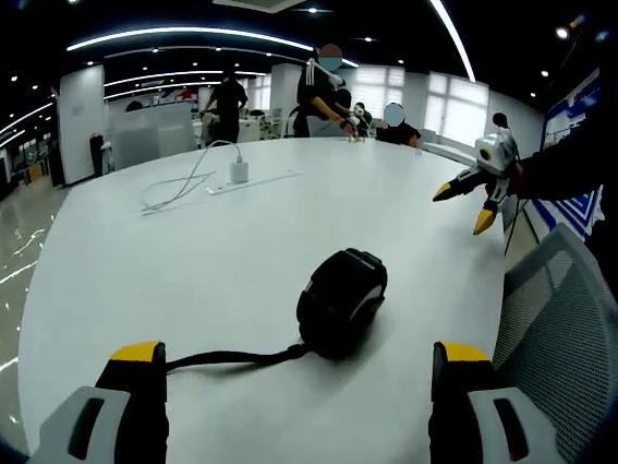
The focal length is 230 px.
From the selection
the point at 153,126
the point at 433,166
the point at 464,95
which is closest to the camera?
the point at 153,126

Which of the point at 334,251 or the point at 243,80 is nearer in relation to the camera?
the point at 334,251

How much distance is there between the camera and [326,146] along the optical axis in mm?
1167

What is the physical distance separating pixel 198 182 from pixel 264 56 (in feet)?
20.044

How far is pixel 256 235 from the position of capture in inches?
14.29

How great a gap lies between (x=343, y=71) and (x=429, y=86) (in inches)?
98.83

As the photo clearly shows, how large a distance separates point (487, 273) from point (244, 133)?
353.7cm

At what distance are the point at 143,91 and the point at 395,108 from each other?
20.857 ft

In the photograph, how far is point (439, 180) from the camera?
84.3cm

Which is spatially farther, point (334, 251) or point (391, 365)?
point (334, 251)

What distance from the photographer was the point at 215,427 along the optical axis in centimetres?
11.7

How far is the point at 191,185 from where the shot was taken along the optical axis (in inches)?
21.54

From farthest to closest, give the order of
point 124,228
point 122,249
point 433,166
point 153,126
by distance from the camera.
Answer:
1. point 433,166
2. point 153,126
3. point 124,228
4. point 122,249

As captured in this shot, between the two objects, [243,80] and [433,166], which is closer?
[433,166]

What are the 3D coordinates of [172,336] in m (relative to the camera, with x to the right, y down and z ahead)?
(-0.136, 0.103, 0.184)

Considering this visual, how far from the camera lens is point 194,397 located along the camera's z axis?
0.443ft

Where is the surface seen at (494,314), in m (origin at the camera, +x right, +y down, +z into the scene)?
(0.262, 0.114, 0.231)

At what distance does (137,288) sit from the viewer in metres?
0.229

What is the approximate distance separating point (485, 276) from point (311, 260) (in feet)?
0.993

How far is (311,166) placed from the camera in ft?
2.506

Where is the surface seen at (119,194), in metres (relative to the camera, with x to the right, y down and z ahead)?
(-0.543, -0.113, 0.491)

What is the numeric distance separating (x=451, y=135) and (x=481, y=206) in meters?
4.652

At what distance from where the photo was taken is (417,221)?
46.5cm
